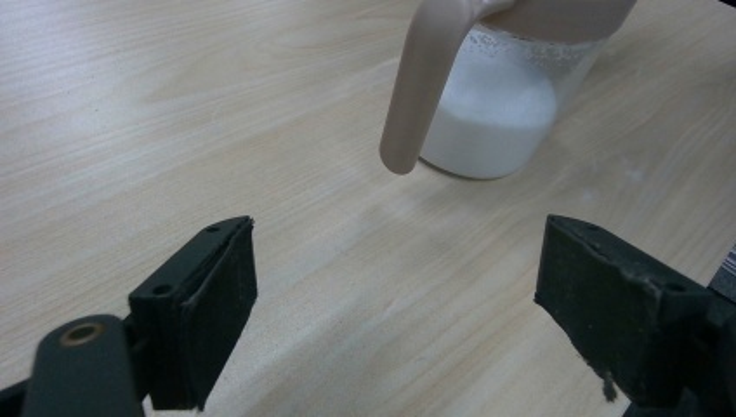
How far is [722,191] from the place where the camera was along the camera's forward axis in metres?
0.21

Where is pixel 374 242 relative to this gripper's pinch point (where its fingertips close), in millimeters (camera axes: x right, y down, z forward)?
(-7, 7, 49)

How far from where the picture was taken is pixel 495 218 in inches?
7.06

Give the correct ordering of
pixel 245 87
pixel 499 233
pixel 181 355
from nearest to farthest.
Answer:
pixel 181 355
pixel 499 233
pixel 245 87

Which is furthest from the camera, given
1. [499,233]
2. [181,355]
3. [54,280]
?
[499,233]

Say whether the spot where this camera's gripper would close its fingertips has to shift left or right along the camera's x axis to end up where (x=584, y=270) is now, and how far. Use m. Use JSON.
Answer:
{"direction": "right", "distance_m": 0.035}

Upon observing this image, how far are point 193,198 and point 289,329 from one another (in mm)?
73

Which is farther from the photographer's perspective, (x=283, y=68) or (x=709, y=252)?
(x=283, y=68)

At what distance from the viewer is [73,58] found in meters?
0.21

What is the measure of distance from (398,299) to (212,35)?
206 mm

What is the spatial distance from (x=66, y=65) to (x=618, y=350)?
0.896 ft

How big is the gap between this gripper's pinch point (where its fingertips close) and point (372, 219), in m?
0.06

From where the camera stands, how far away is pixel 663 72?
28.5cm

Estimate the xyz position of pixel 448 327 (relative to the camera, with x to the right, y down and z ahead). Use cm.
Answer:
(3.1, 4.5, 14.4)

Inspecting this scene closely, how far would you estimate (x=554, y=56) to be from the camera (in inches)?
5.40

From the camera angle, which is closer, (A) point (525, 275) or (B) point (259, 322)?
(B) point (259, 322)

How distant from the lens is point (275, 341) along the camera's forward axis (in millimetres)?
133

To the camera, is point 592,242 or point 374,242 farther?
point 374,242

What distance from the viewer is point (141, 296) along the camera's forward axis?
0.205ft

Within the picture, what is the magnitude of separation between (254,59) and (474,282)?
182 millimetres

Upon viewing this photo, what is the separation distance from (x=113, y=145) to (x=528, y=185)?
0.672 ft

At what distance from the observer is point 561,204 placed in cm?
19.0

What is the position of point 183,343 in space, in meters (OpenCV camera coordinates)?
(-0.031, 0.023, 0.063)

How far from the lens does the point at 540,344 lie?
0.473 ft

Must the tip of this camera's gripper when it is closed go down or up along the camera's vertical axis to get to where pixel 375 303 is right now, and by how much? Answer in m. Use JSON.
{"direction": "down", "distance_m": 0.029}

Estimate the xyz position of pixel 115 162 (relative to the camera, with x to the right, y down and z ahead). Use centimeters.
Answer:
(-11.5, -2.1, 17.0)

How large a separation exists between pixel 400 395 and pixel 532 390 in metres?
0.05
